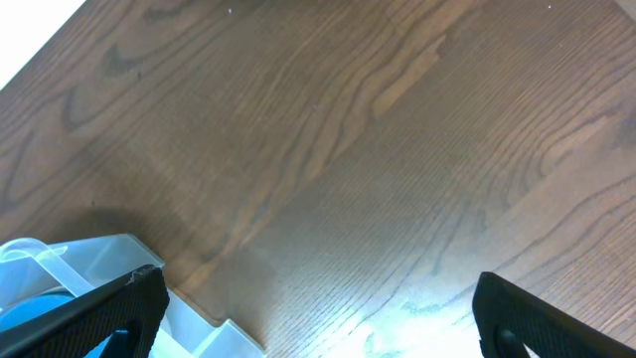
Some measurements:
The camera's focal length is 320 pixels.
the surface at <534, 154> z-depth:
14 in
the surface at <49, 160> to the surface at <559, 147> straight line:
24 in
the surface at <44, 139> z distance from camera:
16 in
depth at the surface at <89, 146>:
16 in
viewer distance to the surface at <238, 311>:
16 in
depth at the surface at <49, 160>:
16 in
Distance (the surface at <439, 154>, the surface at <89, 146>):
17 in
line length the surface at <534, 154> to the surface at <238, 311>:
15 in
